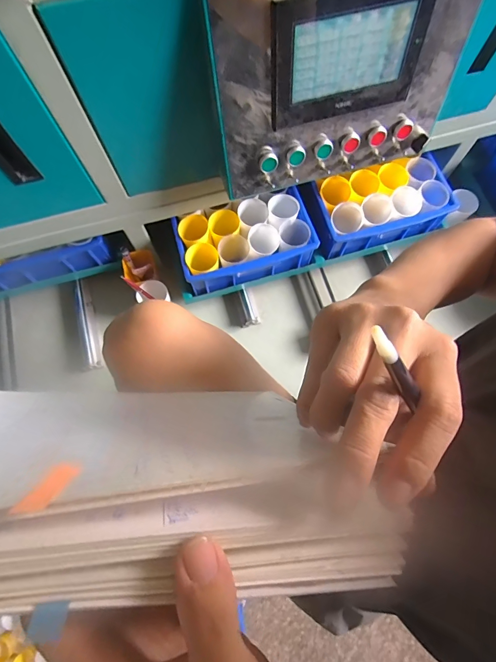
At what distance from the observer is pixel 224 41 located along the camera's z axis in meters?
0.410

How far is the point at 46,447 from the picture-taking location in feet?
0.630

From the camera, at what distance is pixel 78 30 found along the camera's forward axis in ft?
1.251

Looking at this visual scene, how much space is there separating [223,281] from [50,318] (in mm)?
406

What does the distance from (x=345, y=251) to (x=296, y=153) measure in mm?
272

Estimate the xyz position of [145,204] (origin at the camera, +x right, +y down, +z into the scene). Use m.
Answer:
(-0.187, -0.229, 0.650)

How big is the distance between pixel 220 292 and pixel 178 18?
1.514ft

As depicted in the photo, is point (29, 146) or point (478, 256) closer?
point (478, 256)

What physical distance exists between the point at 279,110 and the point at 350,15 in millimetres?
124

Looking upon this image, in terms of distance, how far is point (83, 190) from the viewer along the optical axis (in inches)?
23.03

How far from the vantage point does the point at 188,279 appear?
68.7 cm

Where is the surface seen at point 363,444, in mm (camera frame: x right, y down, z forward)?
(47, 47, 147)

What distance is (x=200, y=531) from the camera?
0.458 feet

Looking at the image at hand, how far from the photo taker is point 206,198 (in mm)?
678

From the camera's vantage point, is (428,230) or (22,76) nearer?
(22,76)

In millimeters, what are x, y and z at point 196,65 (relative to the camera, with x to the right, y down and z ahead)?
(-65, -335, 452)

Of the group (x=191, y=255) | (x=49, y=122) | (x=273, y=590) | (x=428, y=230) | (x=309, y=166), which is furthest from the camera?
(x=428, y=230)

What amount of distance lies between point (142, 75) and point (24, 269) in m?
0.476

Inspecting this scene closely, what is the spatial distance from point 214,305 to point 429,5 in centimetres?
58.4

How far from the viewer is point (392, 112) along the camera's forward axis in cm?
54.4

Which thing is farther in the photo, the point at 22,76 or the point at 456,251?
the point at 22,76

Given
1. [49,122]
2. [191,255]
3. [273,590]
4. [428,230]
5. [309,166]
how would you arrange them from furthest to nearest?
[428,230] > [191,255] > [309,166] > [49,122] > [273,590]

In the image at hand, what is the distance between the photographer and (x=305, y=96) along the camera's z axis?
483 millimetres
